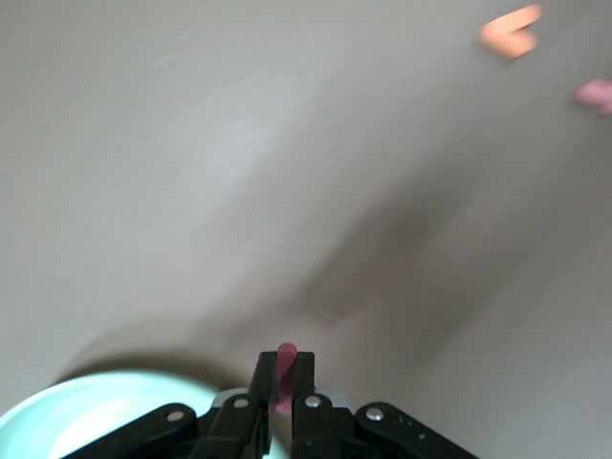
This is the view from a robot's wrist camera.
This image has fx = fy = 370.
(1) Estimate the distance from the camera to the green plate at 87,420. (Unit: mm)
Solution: Close to 222 mm.
